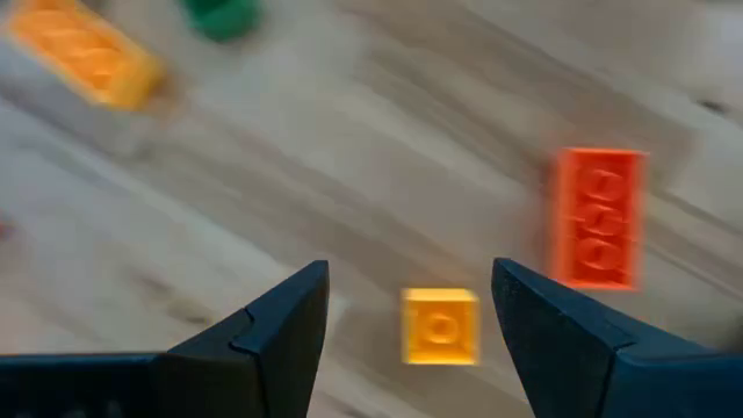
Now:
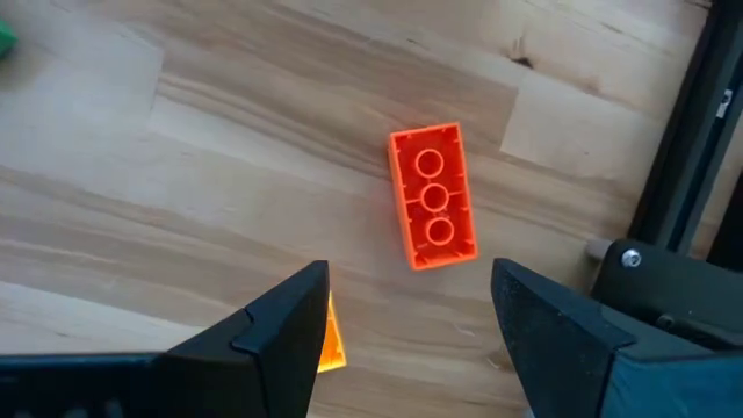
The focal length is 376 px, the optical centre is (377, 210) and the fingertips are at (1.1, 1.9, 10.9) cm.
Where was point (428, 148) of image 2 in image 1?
[607, 170]
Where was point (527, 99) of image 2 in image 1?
[710, 145]
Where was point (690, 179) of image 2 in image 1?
out of view
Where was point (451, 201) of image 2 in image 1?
[620, 228]
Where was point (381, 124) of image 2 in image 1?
[549, 139]
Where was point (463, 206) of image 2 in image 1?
[630, 235]
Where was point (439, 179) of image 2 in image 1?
[612, 204]
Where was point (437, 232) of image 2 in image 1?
[593, 255]
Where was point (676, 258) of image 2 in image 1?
out of view
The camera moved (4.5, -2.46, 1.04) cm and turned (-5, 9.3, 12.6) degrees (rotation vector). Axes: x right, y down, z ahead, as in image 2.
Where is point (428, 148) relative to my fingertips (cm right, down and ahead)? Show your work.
Match in image 1: (607, 170)
Lens distortion: small
Without the rotation = (607, 170) rotated by (5, -9.3, -12.6) degrees = (517, 101)
Disparity in x = 517 - 428 = 89 px
Pixels from centre = 517 - 377 = 140 px
Depth = (focal length * move right - pixels from centre * move ahead) / disparity = (376 * 4.5 - 140 * 1.04) / 89 = (1692 - 145.6) / 89 = 1546.4 / 89 = 17.4 cm
Right of the camera = (x - centre x) * depth / focal length = (428 - 377) * 17.4 / 376 = 2.4 cm
Down from the camera = (y - centre y) * depth / focal length = (148 - 210) * 17.4 / 376 = -2.9 cm
Offset = (right, down, depth) - fingertips = (2.4, -2.9, 17.4) - (1.1, 1.9, 10.9) = (1.3, -4.8, 6.5) cm
Between the fingers? no
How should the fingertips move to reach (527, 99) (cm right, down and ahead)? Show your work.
Match in image 1: (710, 145)
Lens distortion: small
Without the rotation = (710, 145) rotated by (5, -9.3, -12.6) degrees = (598, 61)
Disparity in x = 598 - 527 = 71 px
Pixels from centre = 598 - 377 = 221 px
Depth = (focal length * move right - pixels from centre * move ahead) / disparity = (376 * 4.5 - 221 * 1.04) / 71 = (1692 - 229.84) / 71 = 1462.16 / 71 = 20.6 cm
Right of the camera = (x - centre x) * depth / focal length = (527 - 377) * 20.6 / 376 = 8.2 cm
Down from the camera = (y - centre y) * depth / focal length = (99 - 210) * 20.6 / 376 = -6.1 cm
Offset = (right, down, depth) - fingertips = (8.2, -6.1, 20.6) - (1.1, 1.9, 10.9) = (7.1, -8.0, 9.7) cm
Between the fingers? no
